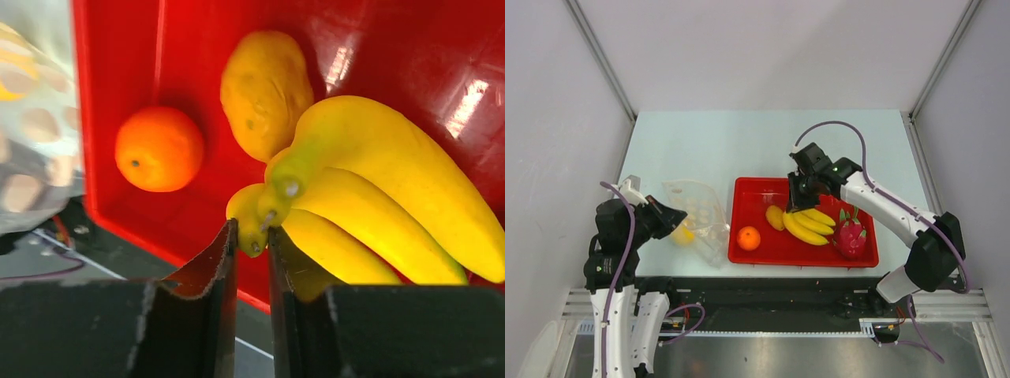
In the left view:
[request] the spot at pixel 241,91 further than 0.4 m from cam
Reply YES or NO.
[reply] NO.
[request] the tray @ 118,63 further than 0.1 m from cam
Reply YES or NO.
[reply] YES.
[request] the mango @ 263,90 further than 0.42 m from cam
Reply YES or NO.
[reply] NO.
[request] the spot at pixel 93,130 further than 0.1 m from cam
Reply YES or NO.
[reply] YES.
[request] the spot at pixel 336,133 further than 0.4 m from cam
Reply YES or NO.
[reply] NO.
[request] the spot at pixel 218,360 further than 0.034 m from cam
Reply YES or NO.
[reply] YES.
